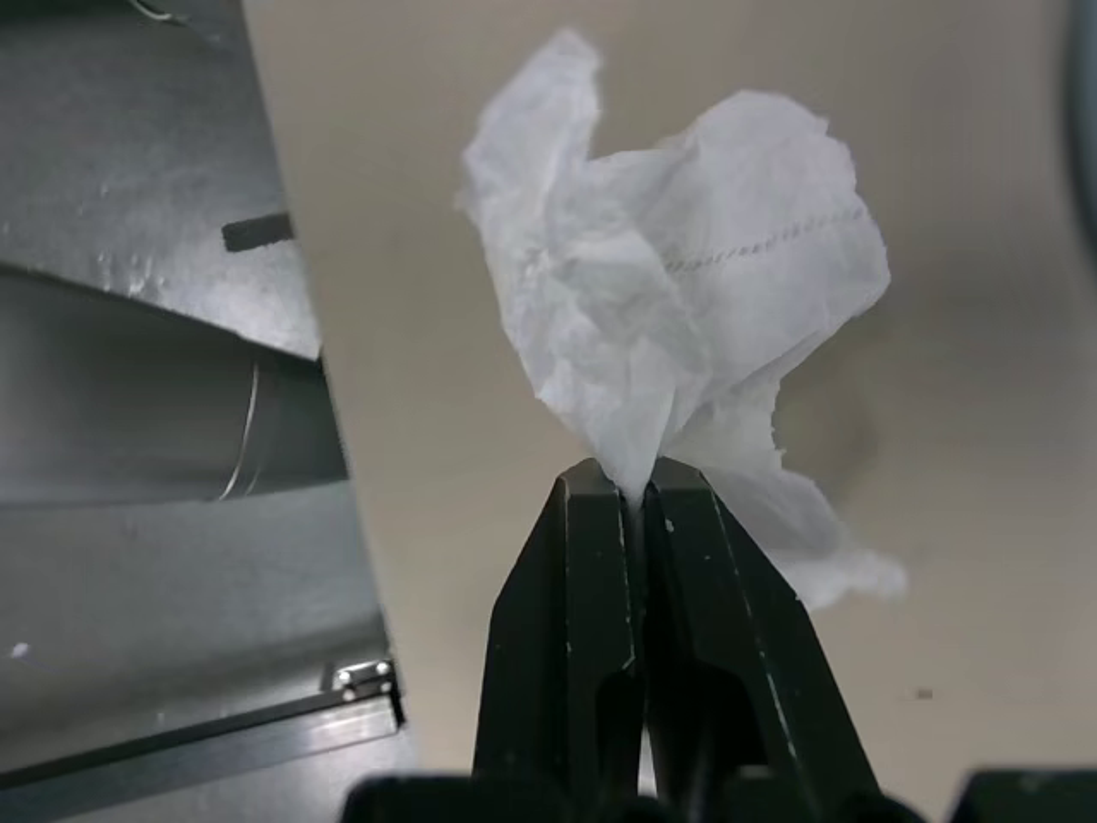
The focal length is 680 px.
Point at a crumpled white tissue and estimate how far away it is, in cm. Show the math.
Location: (679, 283)
Edge pixels: (532, 385), (884, 255)
Apparent size = sqrt((884 - 532)**2 + (385 - 255)**2) = 375 px
Actual size ~ 5.8 cm
Depth = focal length * actual size / apparent size = 680 * 5.8 / 375 = 10.5 cm
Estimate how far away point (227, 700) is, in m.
0.806
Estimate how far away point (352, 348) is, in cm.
11.8
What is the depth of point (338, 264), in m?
0.117
